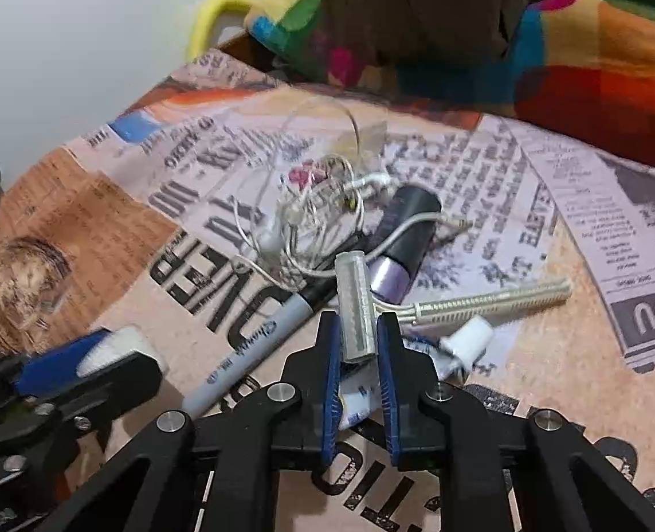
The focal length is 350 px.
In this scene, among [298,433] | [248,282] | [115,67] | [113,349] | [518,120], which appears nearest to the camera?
[298,433]

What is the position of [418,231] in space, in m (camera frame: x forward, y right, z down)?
(0.157, 0.041, -0.015)

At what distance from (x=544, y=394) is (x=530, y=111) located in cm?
26.5

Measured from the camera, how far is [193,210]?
0.254 meters

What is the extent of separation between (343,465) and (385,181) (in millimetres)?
158

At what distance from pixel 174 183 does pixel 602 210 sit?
1.065ft

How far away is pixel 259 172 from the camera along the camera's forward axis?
0.259 meters

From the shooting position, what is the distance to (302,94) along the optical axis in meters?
0.322

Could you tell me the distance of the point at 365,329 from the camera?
0.127 m

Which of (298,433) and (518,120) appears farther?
(518,120)

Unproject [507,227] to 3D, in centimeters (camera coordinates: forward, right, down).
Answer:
(16.9, 9.5, -1.9)

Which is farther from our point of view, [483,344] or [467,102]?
[467,102]

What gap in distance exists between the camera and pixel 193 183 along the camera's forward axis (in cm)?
27.8

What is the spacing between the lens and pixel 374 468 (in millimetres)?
123

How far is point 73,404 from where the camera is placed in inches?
3.38

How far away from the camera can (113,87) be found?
86.9cm

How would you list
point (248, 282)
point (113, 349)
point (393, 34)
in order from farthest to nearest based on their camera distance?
point (393, 34) > point (248, 282) > point (113, 349)

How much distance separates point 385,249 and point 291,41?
1.659 feet

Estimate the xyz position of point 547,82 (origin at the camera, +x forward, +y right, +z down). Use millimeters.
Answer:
(239, 197, -162)

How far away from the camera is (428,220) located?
161 mm

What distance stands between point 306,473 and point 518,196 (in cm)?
18.0

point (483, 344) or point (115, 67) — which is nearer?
point (483, 344)

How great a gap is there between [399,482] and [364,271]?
0.087m
